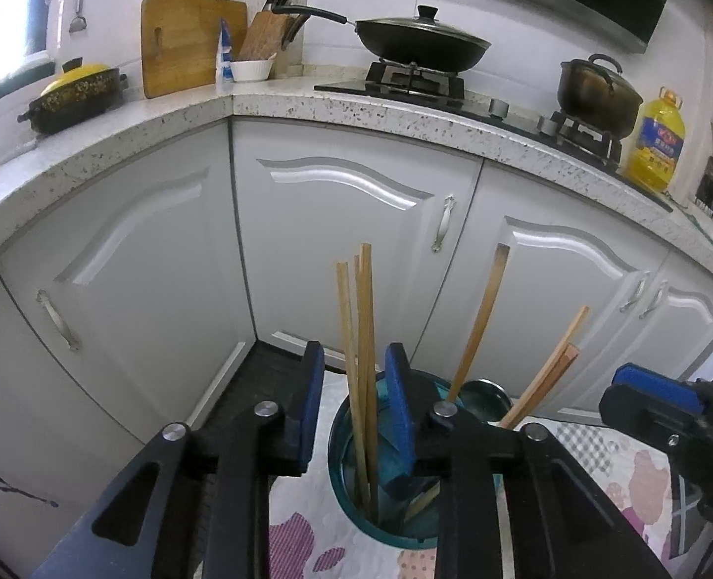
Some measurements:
Give me the range from the camera to the point at (503, 308). [mm]
Answer:
568 mm
The point at (468, 328) is it farther from camera than the point at (420, 29)?
Answer:
Yes
what depth is the point at (453, 349) at
[mm]
Answer:
687 mm
